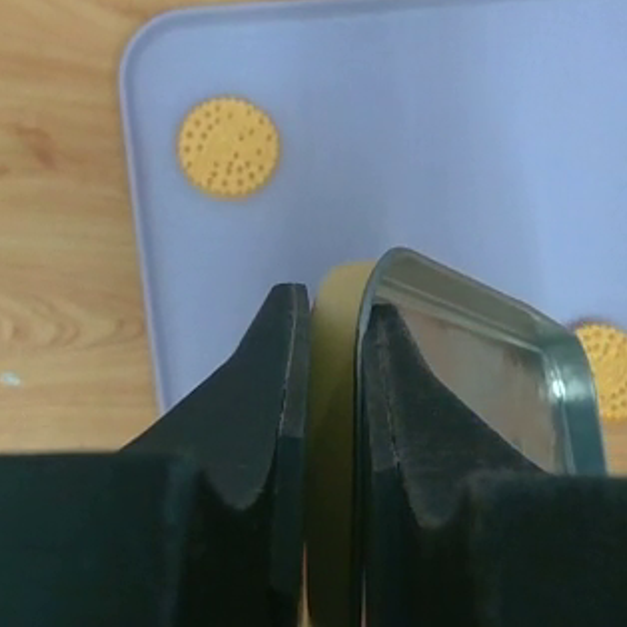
A gripper closing on the cookie seen at (224,140) needs an opening of about 4.8 cm.
Measured in 3D, the distance from the cookie seen at (224,140) to the purple tray seen at (500,116) is 14.0 cm.
The camera is separated from the cookie seen at (224,140) by 40.6 cm.
